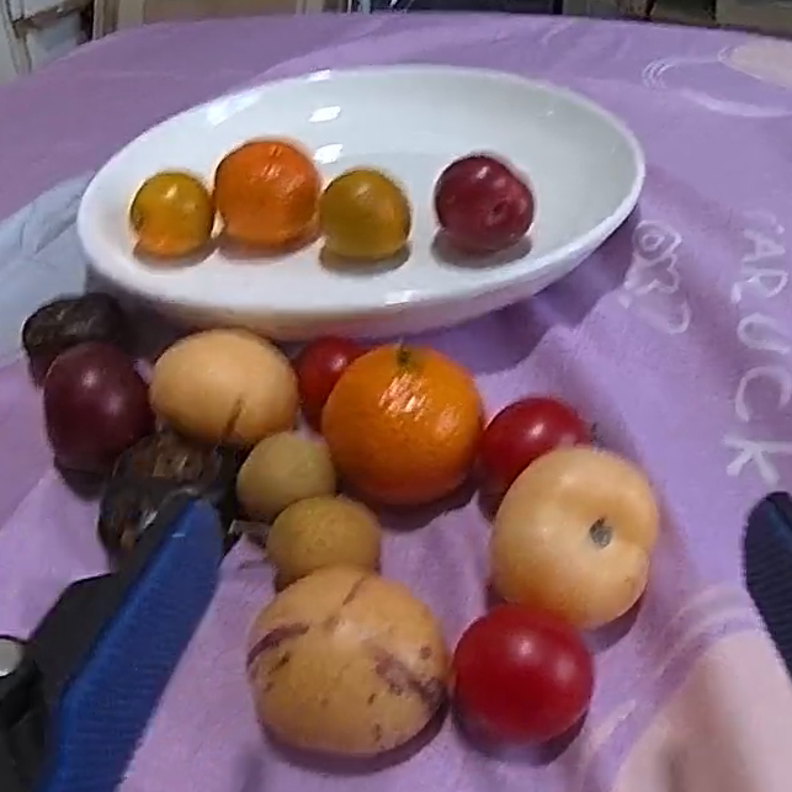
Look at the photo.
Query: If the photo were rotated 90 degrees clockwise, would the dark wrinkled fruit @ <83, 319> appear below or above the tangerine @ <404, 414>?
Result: above
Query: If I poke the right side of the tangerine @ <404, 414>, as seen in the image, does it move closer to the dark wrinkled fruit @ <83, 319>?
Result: yes
